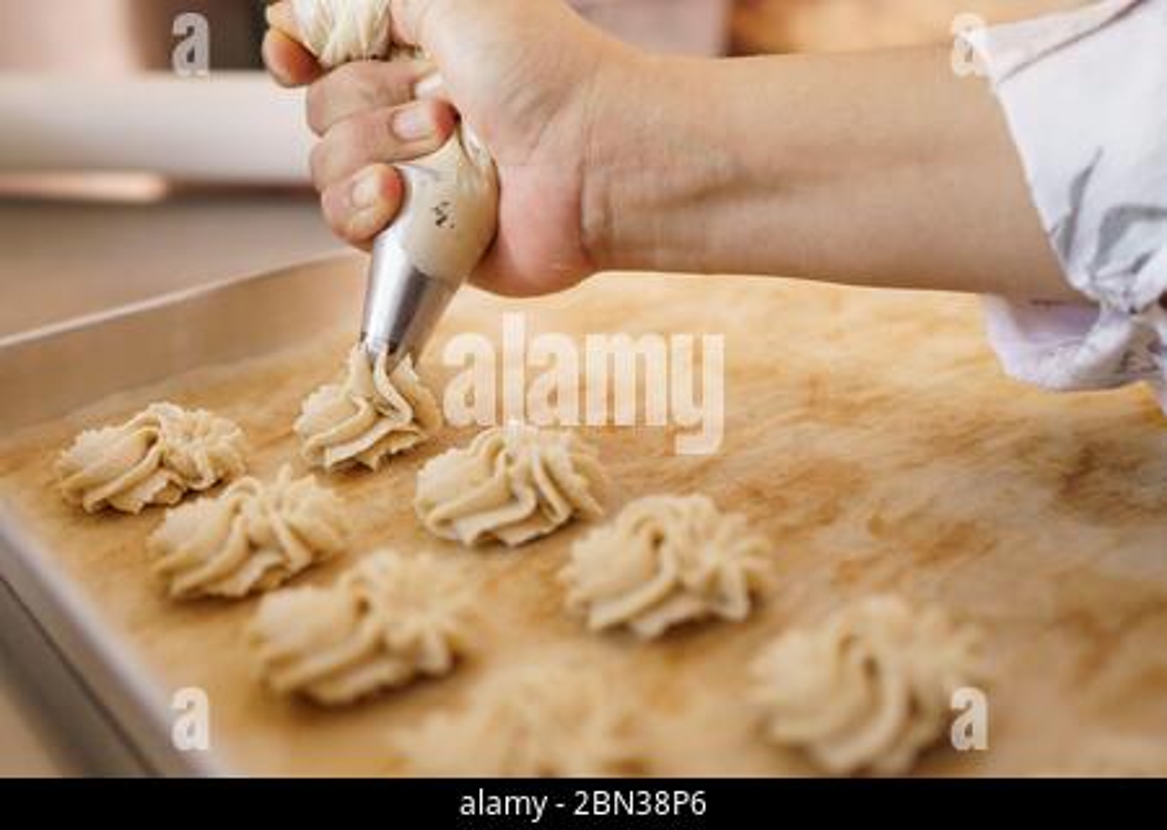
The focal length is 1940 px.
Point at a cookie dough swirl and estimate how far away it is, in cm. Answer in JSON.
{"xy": [530, 730], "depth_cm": 42.9}
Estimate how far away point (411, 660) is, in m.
0.45
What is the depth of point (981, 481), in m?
0.53
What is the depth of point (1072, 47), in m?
0.47
